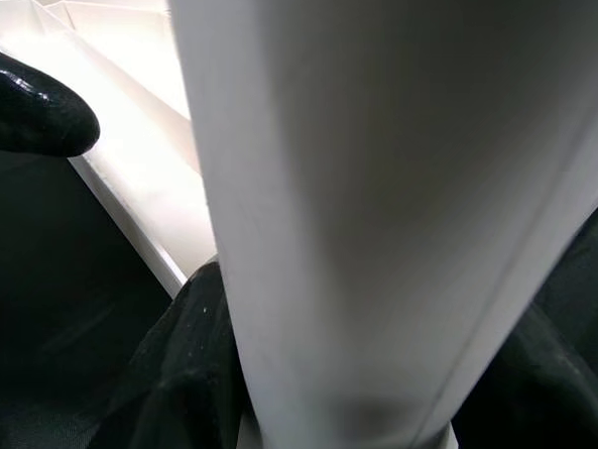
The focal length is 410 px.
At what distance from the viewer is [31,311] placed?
15.4 centimetres

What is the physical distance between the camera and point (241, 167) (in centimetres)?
5.6

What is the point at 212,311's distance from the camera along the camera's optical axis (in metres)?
0.065

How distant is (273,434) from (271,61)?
0.055 meters

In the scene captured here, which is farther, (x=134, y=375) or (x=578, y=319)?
(x=578, y=319)

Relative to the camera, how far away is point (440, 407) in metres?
0.059

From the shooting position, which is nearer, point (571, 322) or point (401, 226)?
point (401, 226)

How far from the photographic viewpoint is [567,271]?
176mm

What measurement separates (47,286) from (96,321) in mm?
29

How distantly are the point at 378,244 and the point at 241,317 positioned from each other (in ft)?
0.075

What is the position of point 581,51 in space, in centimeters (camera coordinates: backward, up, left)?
(-4.2, 1.8, -3.0)

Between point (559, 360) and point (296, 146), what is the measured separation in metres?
0.049

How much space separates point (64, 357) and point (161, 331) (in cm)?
10.4

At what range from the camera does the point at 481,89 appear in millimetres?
45

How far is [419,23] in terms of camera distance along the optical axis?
42 mm

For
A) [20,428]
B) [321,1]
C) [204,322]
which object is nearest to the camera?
[321,1]

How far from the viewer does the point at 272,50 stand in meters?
0.046

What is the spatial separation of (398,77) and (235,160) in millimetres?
24

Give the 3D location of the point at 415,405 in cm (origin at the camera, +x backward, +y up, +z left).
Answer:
(-5.7, -2.5, -1.6)

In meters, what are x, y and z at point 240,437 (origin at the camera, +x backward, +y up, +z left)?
(-0.068, -0.035, 0.010)

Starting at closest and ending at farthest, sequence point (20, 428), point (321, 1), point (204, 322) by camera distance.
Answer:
1. point (321, 1)
2. point (204, 322)
3. point (20, 428)

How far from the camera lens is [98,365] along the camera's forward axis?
140mm

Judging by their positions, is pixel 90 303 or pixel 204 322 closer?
pixel 204 322
